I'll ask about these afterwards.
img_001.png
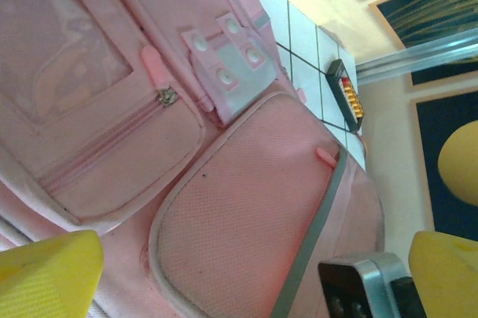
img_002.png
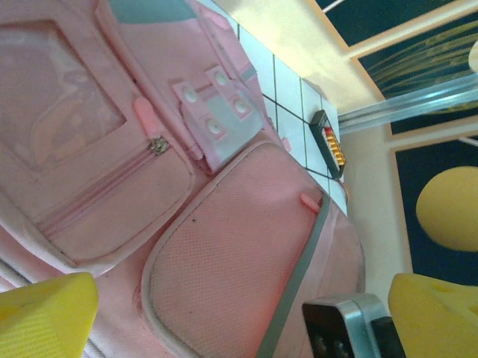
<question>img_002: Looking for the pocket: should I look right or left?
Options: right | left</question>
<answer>left</answer>
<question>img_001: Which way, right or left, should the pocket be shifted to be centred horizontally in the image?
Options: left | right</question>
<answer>right</answer>
